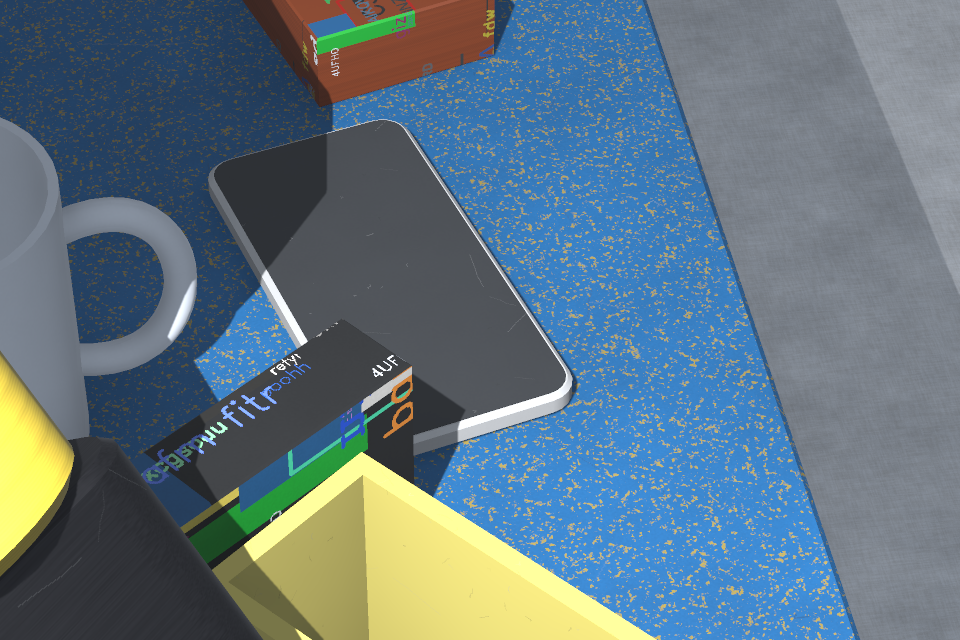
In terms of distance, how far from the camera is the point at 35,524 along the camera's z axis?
48.1cm

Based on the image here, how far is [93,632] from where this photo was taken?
0.494 metres

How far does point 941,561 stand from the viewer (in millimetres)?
1944

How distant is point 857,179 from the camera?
2.247m

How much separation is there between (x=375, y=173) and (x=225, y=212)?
5.2 cm

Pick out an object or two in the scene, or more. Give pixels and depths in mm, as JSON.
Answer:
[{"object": "mug", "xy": [47, 283], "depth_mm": 787}]

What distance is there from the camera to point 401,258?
89.8cm

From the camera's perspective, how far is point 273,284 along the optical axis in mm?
889

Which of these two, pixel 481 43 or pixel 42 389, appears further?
pixel 481 43

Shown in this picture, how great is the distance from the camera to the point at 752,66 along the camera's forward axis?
7.728 ft

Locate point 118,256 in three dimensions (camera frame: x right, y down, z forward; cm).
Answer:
(-11.7, -2.1, 91.1)

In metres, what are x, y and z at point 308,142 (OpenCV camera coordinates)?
(-0.057, -0.059, 0.941)

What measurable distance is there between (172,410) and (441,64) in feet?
0.613

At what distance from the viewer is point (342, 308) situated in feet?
2.889

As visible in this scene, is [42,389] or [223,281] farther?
[223,281]

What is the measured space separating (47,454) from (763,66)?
190.6 centimetres

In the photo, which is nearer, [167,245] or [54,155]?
[167,245]

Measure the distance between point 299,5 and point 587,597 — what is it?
1.054ft
